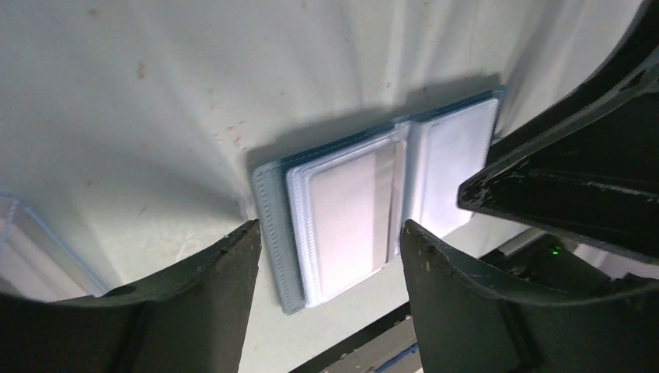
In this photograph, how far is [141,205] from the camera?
4.86 inches

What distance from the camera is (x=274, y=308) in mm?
194

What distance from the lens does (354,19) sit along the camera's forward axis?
5.17 inches

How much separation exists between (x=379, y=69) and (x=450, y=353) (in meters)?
0.115

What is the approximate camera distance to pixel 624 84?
0.120 meters

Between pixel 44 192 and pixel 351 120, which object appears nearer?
pixel 44 192

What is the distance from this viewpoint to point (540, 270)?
36.2 centimetres

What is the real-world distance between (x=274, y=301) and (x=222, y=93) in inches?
4.80

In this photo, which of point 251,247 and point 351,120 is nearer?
point 251,247

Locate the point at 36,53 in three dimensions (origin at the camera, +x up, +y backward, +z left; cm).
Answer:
(3.6, -8.8, 7.9)

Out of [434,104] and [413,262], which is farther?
[434,104]

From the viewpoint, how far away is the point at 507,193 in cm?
15.2

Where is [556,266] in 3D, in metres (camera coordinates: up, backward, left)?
(-0.085, -0.357, -0.241)

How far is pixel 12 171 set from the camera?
9.8cm

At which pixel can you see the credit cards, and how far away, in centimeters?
(346, 221), 17.3 centimeters

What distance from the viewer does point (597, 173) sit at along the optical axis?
13.1cm

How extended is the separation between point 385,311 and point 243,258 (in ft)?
0.601

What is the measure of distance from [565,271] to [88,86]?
423 millimetres
